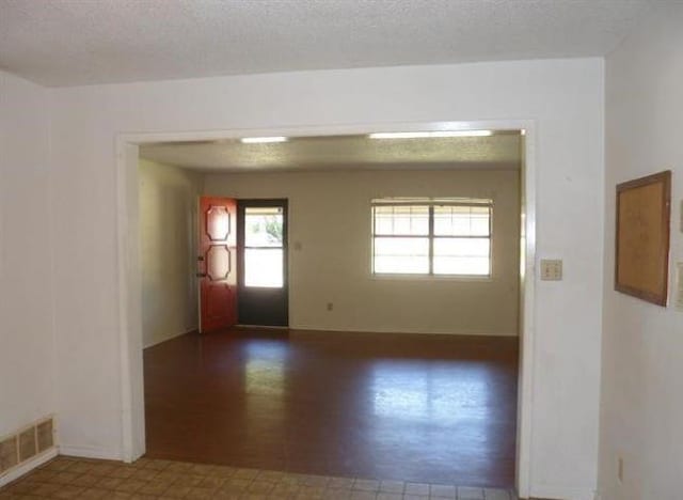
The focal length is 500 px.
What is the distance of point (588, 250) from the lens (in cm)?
257

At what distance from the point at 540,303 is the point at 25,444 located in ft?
10.1

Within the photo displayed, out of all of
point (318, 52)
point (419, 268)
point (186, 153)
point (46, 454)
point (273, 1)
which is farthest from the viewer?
point (419, 268)

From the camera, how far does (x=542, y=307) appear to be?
8.61ft

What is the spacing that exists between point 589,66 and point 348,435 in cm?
281

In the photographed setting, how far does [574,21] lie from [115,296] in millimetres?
2870

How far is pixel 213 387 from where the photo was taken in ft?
15.6

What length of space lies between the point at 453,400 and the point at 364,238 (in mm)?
3391

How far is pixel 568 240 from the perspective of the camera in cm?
258

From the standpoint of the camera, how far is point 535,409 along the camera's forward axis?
8.63 feet

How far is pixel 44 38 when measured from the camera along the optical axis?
230 cm

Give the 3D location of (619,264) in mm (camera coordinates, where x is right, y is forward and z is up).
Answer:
(1283, 2285, -66)

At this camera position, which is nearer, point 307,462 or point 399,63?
point 399,63

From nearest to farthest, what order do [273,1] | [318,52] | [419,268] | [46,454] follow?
[273,1]
[318,52]
[46,454]
[419,268]

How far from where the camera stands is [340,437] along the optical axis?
3.58 metres

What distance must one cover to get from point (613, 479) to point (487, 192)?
5104 millimetres

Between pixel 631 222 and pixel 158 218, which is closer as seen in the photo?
pixel 631 222

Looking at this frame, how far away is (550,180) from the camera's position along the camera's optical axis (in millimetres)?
2582

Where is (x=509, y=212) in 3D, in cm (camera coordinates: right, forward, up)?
(237, 700, 54)

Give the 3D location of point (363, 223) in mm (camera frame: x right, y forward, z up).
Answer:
(325, 7359, 389)

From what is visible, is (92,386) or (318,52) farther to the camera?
(92,386)

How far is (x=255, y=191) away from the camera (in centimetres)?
765

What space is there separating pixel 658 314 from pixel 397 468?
188cm
